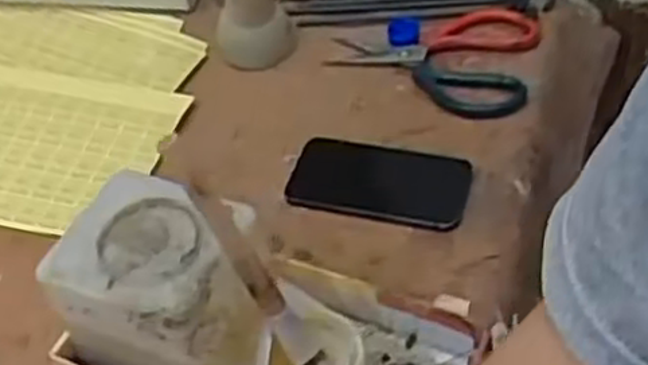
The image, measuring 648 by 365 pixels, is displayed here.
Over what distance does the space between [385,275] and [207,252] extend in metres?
0.178

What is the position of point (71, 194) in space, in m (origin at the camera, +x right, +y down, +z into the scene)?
(-0.215, 0.010, 0.810)

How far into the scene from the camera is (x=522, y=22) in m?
0.907

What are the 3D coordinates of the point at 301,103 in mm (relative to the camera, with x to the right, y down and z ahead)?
(-20, -73, 865)

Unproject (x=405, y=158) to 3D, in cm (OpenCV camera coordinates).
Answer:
(7.0, -2.1, 79.8)

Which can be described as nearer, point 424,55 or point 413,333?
point 413,333

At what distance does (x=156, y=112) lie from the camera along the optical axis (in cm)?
85.2

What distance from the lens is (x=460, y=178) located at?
778mm

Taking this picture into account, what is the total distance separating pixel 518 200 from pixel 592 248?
427 mm

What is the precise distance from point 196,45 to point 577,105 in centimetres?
38.1

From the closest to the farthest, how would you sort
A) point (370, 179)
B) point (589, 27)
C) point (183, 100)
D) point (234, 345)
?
point (234, 345), point (370, 179), point (183, 100), point (589, 27)

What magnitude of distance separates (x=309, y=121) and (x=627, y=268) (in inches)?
21.22

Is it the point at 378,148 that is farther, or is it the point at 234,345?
the point at 378,148

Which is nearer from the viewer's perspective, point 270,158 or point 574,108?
point 270,158

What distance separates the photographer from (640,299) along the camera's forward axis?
0.325m

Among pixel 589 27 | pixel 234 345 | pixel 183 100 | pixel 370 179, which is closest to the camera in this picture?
pixel 234 345

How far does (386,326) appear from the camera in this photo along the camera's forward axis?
2.212 feet

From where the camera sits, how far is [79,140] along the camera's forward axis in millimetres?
841

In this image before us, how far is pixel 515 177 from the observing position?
2.546ft

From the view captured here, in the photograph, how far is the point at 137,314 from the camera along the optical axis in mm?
573

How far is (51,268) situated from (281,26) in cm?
38.5

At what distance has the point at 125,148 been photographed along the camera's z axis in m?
0.837
